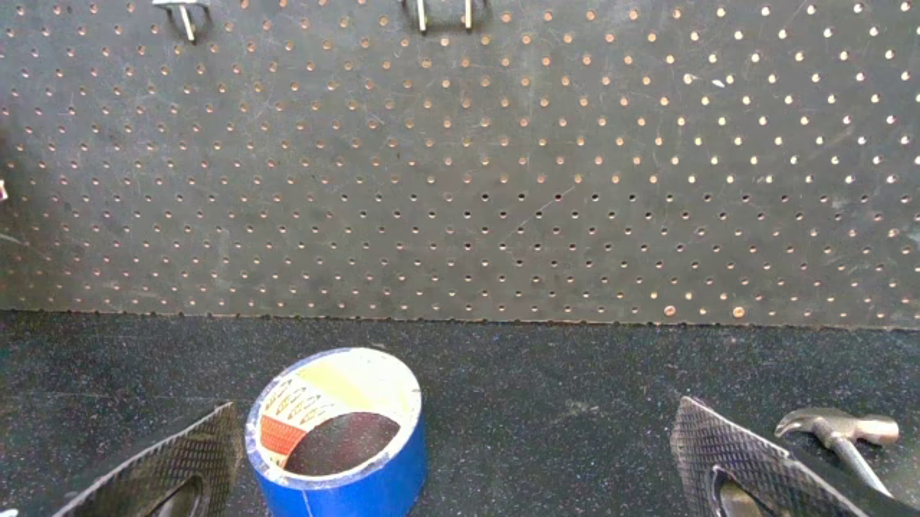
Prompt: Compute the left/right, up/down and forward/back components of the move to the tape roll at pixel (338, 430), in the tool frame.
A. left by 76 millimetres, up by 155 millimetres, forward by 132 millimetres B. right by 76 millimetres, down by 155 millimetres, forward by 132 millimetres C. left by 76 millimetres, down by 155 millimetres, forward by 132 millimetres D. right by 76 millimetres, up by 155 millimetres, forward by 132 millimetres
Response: C.

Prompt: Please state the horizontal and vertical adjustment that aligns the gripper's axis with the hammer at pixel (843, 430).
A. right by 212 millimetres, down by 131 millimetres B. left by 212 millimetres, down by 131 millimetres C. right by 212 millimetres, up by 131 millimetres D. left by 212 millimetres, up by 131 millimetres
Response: A.

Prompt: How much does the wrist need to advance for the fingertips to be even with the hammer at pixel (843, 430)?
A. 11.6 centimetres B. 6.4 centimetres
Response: A.

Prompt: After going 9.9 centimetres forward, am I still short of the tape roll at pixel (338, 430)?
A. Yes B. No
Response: A.

